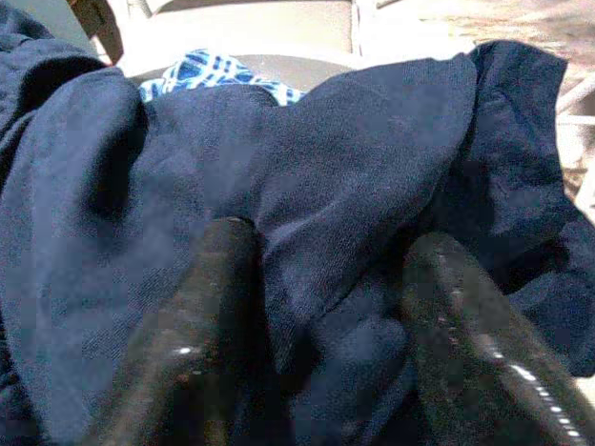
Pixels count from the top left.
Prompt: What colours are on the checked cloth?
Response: Blue and white

Prompt: So how far away from us is the navy garment located at (353, 164) in this picture? I need it in m. Answer in JSON.
Response: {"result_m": 0.094}

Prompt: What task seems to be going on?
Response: Handling laundry

Prompt: how much farther is pixel (467, 31) compared to pixel (362, 244)
I need it in m. Answer in JSON.
Response: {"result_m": 1.147}

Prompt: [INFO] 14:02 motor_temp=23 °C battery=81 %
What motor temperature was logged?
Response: 23 °C

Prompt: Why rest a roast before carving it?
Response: Resting lets the juices settle so the meat stays moist when it is cut.

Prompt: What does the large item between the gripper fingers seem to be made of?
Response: It seems to be made of soft woven fabric.

Prompt: From where the camera is, is pixel (442, 272) the more distant one compared to pixel (272, 114)? Answer in JSON.
Response: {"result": false}

